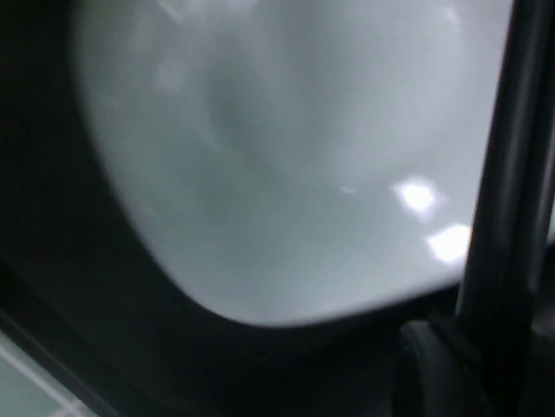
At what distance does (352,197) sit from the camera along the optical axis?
0.20 metres

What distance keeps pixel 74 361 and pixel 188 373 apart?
0.04 meters

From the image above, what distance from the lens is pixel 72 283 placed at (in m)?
0.21

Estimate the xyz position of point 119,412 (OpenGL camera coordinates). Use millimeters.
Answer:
(-60, -78, -231)

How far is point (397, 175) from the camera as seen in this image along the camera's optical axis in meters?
0.20

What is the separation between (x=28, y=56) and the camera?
0.17 meters

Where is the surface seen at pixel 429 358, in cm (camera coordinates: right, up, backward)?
(2.4, -2.3, -9.7)

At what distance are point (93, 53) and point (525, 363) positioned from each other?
0.434 ft

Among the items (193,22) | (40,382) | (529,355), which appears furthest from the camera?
(40,382)

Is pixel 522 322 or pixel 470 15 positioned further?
pixel 470 15

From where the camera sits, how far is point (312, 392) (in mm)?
225

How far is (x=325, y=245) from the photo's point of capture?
20.1 centimetres

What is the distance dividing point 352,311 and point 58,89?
0.12 metres

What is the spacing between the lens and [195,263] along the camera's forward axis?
0.19 m

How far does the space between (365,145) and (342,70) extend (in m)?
0.03

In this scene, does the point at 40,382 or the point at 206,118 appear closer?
the point at 206,118

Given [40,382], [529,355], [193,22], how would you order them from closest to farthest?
1. [529,355]
2. [193,22]
3. [40,382]

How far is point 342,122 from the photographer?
18.7cm

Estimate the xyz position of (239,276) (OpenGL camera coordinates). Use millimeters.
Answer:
(-12, -22, -197)

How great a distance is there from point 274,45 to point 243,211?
5.2 centimetres

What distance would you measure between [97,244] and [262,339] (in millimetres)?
70

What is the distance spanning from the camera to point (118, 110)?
17.5cm
